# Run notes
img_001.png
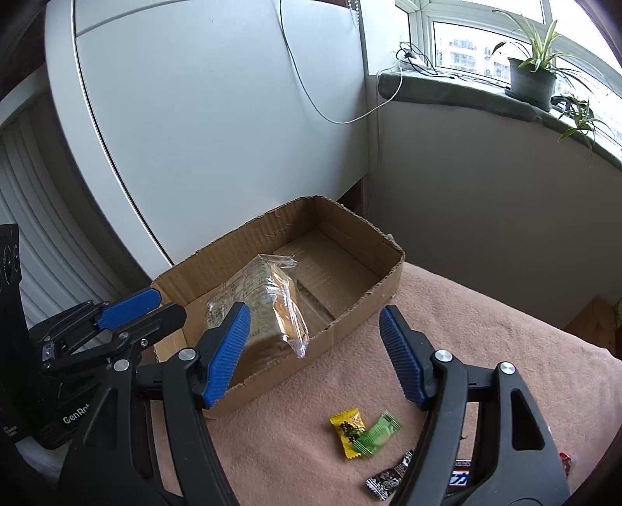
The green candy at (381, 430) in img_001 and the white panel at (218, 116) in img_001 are 416 millimetres apart.
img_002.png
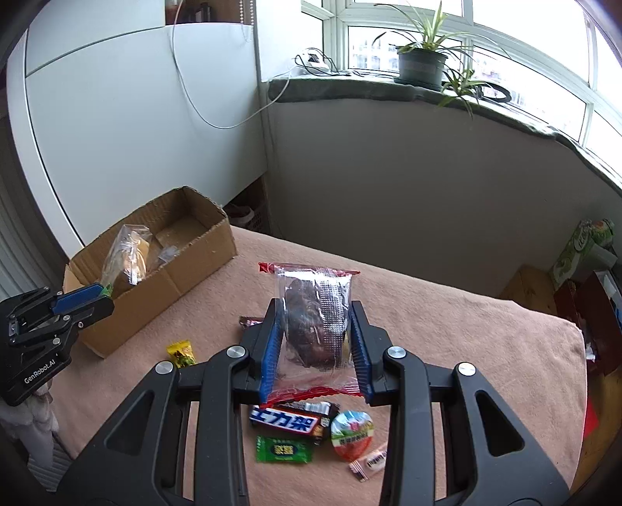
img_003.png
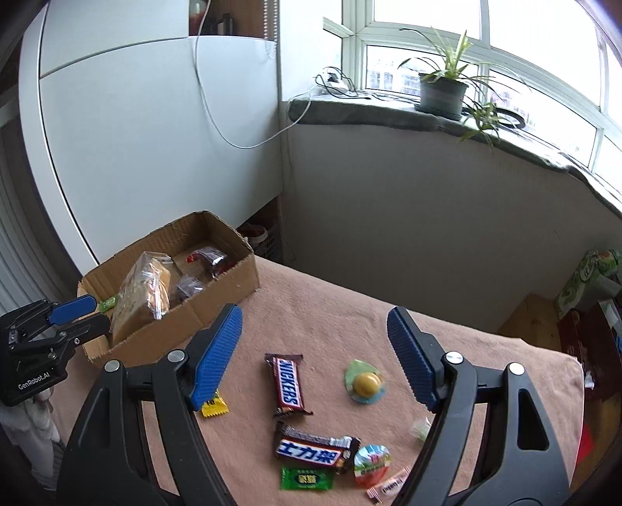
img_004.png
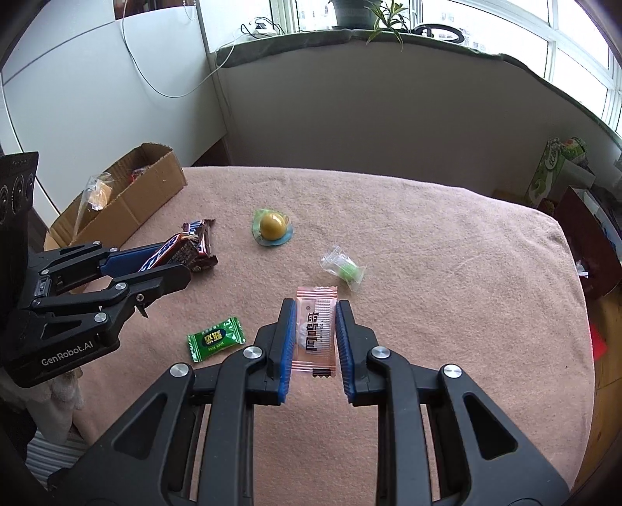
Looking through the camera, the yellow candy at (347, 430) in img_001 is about 161 millimetres away.
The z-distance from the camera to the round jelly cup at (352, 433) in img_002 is 144 millimetres.
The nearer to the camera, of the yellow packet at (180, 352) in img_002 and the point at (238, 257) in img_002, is the yellow packet at (180, 352) in img_002.
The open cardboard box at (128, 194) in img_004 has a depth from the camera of 236 millimetres.
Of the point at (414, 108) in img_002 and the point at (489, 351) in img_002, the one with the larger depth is the point at (414, 108) in img_002.
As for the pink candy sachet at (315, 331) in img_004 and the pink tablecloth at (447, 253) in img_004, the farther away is the pink tablecloth.
